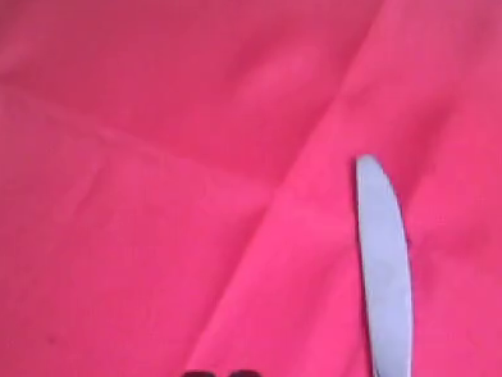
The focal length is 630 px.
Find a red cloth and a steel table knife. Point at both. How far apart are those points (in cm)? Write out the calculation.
Red cloth: at (68, 190), depth ≈ 27.3 cm
Steel table knife: at (384, 293), depth ≈ 23.9 cm
Gap across the image ≈ 13.4 cm
Depth gap = 27.3 − 23.9 = 3.4 cm
Total distance = √(gap across the image² + depth gap²) = √(13.4² + 3.4²) = 13.8 cm
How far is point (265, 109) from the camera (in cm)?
27.8
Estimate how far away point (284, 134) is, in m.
0.273
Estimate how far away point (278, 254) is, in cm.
25.3
